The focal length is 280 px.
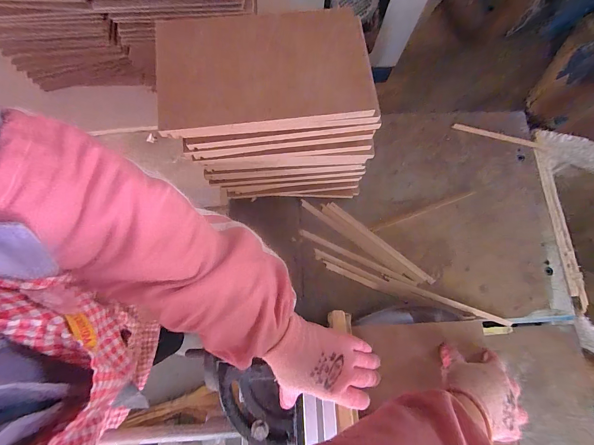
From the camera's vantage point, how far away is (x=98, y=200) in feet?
0.623

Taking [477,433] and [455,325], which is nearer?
[477,433]

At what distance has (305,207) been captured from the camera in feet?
1.500

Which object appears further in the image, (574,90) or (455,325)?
(574,90)

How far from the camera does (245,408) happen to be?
0.388 metres

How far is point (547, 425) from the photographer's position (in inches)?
15.53

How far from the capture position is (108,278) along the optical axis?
223 mm

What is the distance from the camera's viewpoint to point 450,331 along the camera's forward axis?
41.0cm

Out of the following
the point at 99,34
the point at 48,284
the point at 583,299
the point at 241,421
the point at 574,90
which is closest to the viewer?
the point at 48,284

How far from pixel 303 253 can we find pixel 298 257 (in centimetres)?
1.2

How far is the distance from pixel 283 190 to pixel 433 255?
0.834 ft

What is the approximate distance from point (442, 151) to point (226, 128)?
388 mm

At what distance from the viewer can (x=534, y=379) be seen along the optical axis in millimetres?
408

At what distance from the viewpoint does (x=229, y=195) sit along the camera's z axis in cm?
42.5

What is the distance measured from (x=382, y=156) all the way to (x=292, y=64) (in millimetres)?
249

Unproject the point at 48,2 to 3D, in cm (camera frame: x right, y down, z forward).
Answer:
(-38.1, -33.9, 43.6)

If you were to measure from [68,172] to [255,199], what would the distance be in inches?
11.04

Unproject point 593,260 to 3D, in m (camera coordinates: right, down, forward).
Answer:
(0.707, 0.091, 0.676)

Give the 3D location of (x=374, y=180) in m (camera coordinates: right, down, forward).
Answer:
(0.128, -0.068, 0.465)

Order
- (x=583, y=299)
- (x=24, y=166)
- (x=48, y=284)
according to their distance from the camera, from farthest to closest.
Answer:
(x=583, y=299), (x=48, y=284), (x=24, y=166)

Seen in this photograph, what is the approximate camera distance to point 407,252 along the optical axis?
1.463 ft

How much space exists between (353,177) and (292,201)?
0.349 feet

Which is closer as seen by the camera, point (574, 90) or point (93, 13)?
point (93, 13)
